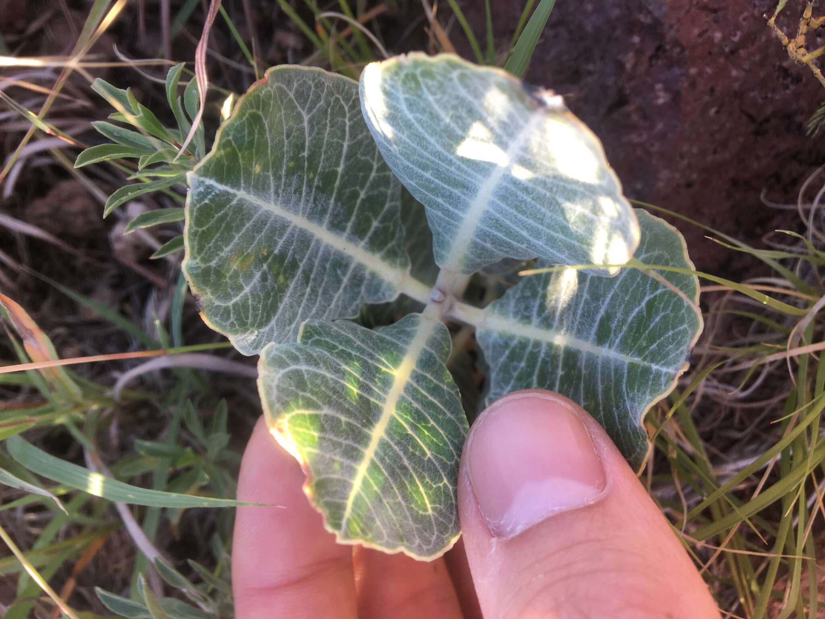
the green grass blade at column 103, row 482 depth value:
10.4 cm
